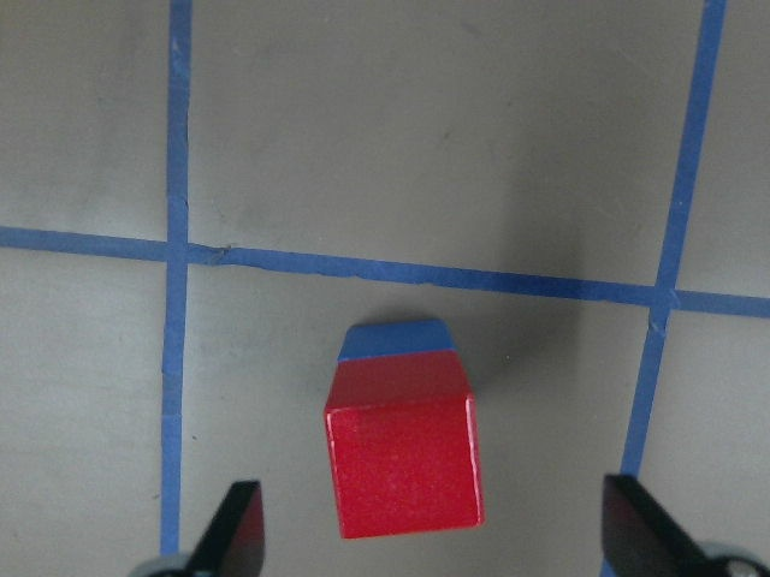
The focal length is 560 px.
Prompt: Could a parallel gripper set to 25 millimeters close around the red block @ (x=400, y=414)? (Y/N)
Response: N

